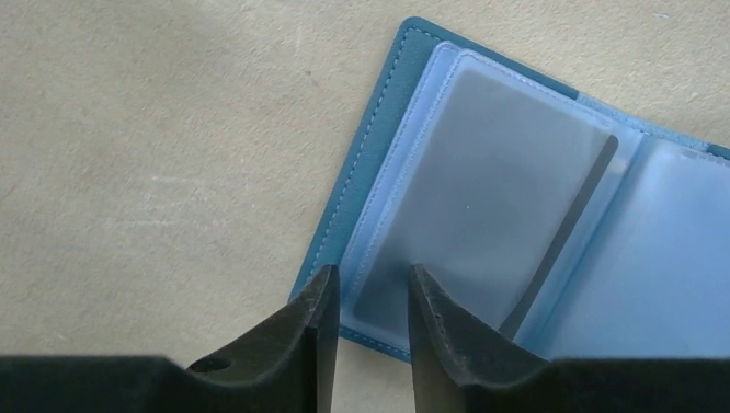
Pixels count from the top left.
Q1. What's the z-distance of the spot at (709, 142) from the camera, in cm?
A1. 14.9

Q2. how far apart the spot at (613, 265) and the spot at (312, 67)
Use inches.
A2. 4.5

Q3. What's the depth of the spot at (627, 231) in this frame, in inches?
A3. 5.9

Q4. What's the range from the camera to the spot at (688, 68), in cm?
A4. 14.5

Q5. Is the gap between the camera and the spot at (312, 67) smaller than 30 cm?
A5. yes

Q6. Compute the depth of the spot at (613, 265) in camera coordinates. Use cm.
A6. 15.2

